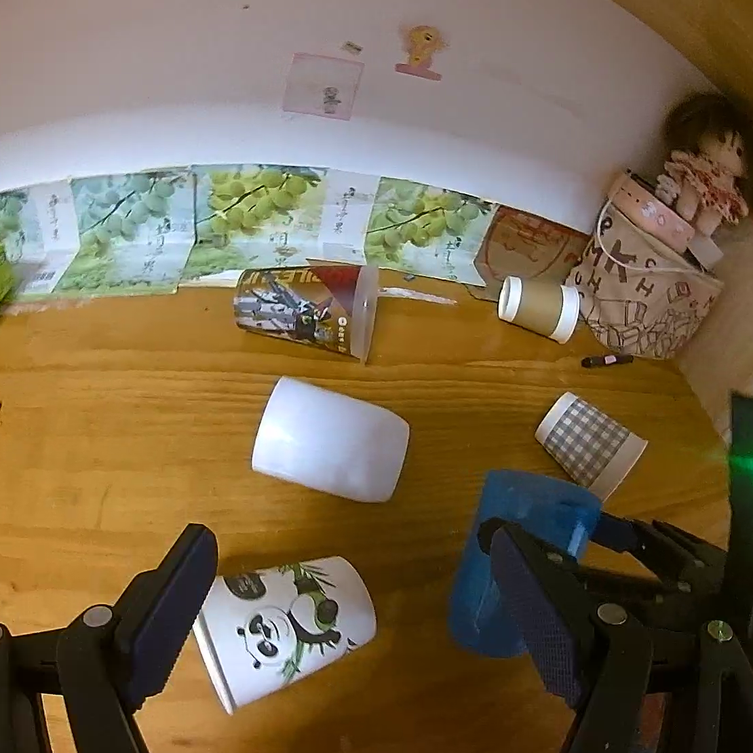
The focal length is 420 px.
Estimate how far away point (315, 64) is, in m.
0.300
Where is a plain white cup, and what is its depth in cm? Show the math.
Position in the image: (327, 441)
Edges: (261, 421), (402, 465)
Size in pixels = √((402 − 261)² + (465 − 421)²) = 148 px
Real size ≈ 8.9 cm
Distance from the camera = focal length × real size ÷ size in pixels = 420 × 8.9 ÷ 148 = 25.3 cm
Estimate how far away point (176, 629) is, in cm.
8.2
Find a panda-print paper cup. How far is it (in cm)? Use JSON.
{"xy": [267, 628], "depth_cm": 16.1}
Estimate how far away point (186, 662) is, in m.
0.192
